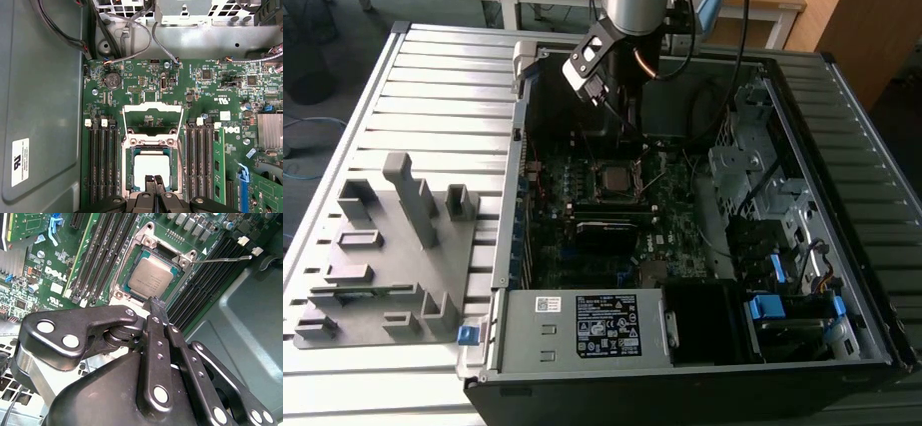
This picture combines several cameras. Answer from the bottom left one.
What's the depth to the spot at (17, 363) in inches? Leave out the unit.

3

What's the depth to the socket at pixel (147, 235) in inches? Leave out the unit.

7

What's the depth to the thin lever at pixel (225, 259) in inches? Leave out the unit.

6

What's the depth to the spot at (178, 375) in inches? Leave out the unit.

4

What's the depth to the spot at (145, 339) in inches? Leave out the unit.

4

